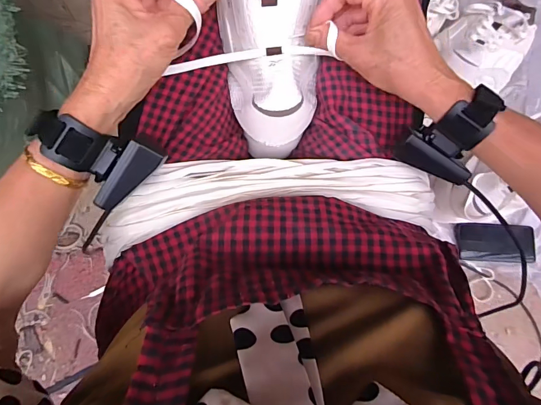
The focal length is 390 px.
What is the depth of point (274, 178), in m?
0.370
